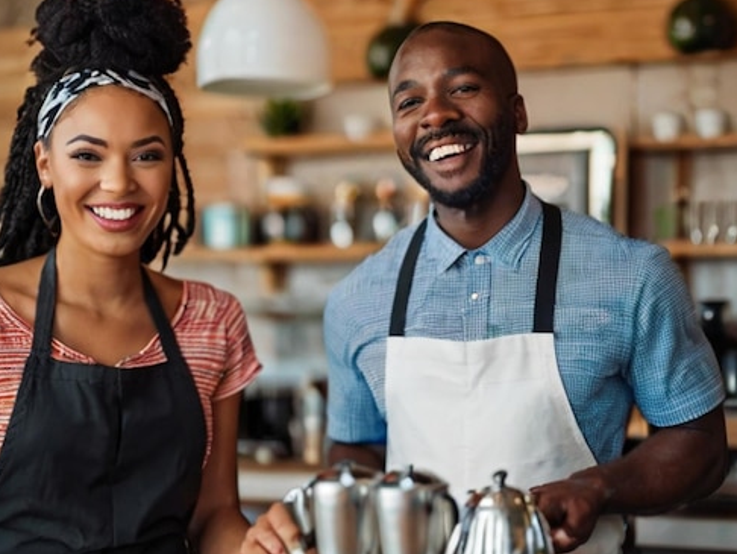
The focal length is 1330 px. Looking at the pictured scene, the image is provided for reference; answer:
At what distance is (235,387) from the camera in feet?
7.59

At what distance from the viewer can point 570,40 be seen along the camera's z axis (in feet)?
16.3

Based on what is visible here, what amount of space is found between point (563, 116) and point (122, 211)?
10.2 feet

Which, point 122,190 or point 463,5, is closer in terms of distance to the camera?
point 122,190

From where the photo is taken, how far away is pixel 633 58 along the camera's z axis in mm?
4874

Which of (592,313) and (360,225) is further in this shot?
(360,225)

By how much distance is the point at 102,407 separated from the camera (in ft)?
6.94

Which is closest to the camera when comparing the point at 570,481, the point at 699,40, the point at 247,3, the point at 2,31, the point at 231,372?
the point at 570,481

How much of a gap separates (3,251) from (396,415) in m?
0.76

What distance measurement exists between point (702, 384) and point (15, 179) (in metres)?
1.25

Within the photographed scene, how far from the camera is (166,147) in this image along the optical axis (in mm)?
2194

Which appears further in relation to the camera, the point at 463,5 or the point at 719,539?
the point at 463,5

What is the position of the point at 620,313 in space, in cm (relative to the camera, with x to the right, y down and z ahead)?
(43, 6, 225)

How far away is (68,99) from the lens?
216 cm

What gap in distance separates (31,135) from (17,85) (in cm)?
384

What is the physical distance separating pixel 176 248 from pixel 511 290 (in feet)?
2.13

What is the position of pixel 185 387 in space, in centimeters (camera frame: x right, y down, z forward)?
(-30, 18, 221)

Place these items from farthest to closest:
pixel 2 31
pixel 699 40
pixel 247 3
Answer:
pixel 2 31
pixel 699 40
pixel 247 3

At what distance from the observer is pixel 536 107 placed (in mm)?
5028

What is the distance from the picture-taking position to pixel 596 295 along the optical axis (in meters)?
2.27

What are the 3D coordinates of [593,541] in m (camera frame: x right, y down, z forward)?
(0.39, 0.46, 2.32)

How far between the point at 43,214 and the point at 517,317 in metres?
0.85

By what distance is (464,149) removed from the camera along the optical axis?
2.30 metres
